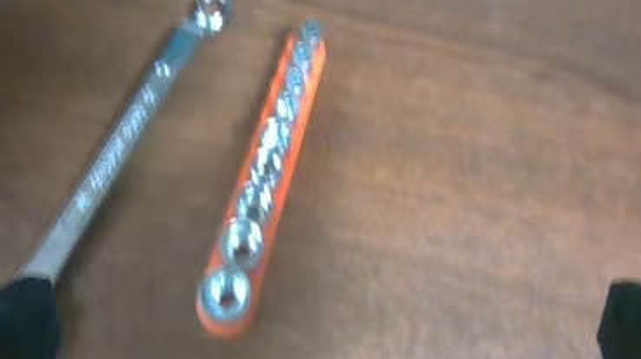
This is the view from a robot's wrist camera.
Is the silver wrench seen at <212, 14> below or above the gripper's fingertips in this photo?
In the photo, the silver wrench seen at <212, 14> is above the gripper's fingertips.

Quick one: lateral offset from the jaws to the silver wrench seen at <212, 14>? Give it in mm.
Estimate: 52 mm left.

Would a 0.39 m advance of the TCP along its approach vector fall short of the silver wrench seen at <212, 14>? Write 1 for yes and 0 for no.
0

